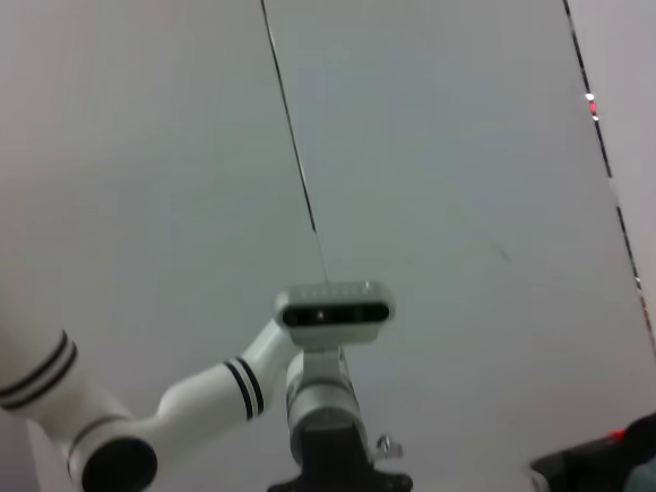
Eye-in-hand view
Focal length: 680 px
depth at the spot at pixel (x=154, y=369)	0.849 m
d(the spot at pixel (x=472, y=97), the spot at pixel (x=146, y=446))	0.604 m
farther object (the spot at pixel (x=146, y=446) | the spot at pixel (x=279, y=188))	The spot at pixel (x=279, y=188)
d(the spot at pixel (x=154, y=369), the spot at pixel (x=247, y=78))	0.383 m
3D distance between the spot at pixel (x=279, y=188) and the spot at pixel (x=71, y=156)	0.258 m
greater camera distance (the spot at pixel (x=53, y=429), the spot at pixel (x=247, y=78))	The spot at pixel (x=247, y=78)
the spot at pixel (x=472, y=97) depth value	0.900 m
